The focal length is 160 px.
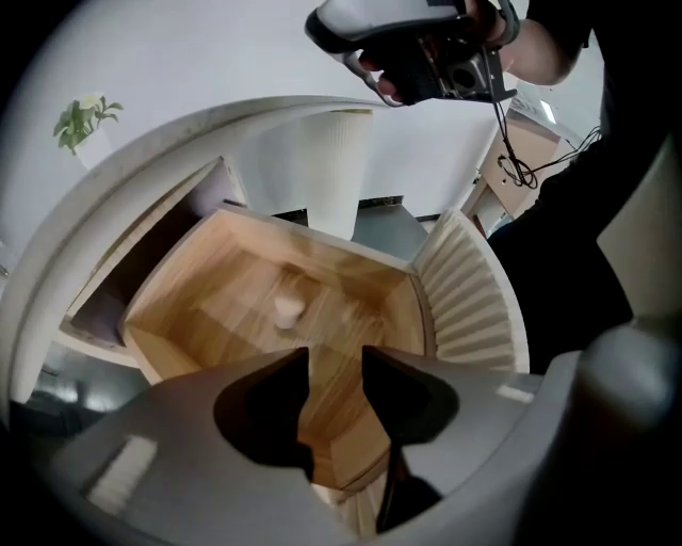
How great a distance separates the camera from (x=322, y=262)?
213mm

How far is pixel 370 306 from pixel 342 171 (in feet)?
2.073

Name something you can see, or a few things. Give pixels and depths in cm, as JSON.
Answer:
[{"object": "open wooden drawer", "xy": [214, 300], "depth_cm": 21.8}]

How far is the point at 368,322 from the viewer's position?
229 mm

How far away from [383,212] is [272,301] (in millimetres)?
1371

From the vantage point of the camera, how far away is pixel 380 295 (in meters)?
0.218

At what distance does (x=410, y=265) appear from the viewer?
0.552 ft

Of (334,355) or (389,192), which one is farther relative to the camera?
(389,192)

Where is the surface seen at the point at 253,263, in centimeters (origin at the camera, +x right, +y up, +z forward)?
(-14.3, 1.1, 25.8)

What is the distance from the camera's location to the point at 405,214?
1.385m

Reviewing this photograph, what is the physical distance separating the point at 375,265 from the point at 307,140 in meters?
0.618

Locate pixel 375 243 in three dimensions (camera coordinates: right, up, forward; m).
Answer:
(0.294, 0.202, 1.185)

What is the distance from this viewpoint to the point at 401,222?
1.327 m

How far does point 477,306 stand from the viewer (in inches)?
3.43

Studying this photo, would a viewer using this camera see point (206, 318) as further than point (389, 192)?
No

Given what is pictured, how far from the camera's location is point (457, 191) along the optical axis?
4.491 feet

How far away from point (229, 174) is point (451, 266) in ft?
0.913

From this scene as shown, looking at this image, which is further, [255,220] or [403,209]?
[403,209]
